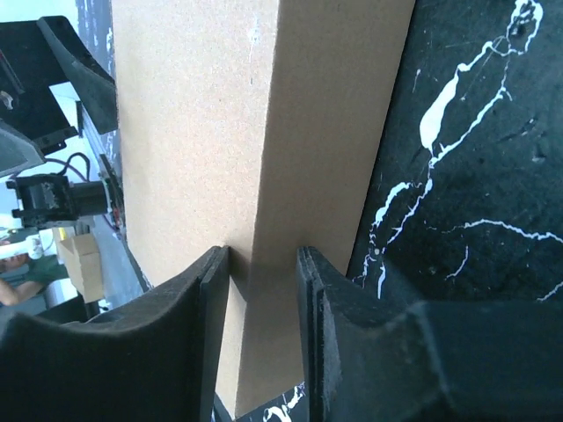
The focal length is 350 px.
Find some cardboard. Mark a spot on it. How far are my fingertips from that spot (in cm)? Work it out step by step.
Where the fingertips would meet: at (263, 253), depth ≈ 14.9 cm
Cardboard: at (79, 251), depth ≈ 95.0 cm
Forward = object depth − fingertip depth = 95.0 − 14.9 = 80.1 cm
Right of the fingertips ≈ -55.3 cm
Down from the fingertips ≈ 8.5 cm
Distance = √(forward² + right² + down²) = √(80.1² + (-55.3)² + 8.5²) = 97.7 cm
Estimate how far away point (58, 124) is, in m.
0.307
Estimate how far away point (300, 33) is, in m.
0.104
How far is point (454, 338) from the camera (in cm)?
3.2
